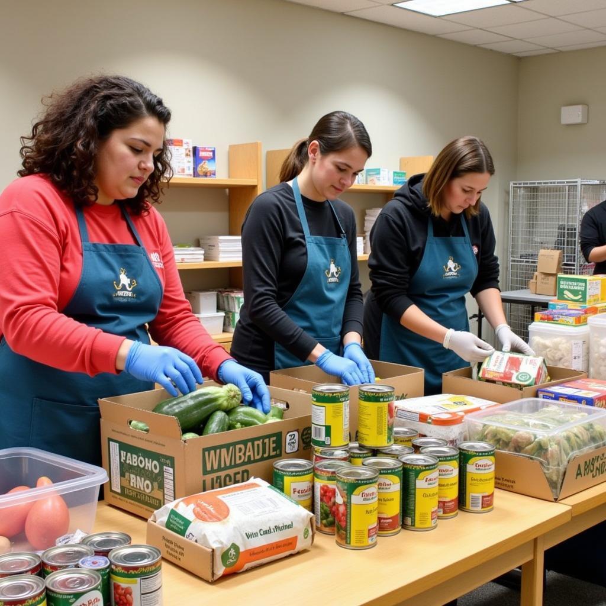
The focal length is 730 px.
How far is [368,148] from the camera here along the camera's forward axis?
92.5 inches

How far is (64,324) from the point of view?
1.54m

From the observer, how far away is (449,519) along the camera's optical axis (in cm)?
153

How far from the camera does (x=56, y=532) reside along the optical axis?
1250 mm

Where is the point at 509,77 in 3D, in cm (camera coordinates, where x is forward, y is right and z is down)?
(714, 201, -219)

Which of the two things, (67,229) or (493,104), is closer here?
(67,229)

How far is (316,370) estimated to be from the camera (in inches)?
84.8

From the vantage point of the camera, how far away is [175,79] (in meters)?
4.57

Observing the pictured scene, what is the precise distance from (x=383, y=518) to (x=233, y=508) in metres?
0.30

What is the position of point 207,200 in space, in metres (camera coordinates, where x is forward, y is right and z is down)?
(4.83, -0.63, -0.67)

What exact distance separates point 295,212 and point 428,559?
132 cm

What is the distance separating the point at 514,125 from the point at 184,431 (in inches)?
256

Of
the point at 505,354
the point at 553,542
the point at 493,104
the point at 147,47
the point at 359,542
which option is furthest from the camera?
the point at 493,104

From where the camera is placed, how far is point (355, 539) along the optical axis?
1.36m

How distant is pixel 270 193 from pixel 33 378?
100 cm

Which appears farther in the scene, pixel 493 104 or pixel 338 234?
pixel 493 104

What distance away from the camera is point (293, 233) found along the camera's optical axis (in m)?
2.36

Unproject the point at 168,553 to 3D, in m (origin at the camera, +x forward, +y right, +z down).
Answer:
(1.32, -0.24, 0.45)

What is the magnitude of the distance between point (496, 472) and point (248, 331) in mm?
1004

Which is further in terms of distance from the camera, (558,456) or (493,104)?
(493,104)

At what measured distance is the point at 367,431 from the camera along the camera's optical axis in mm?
1510

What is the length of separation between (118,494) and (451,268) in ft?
4.95

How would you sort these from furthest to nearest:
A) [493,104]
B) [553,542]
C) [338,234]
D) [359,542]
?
[493,104] → [338,234] → [553,542] → [359,542]
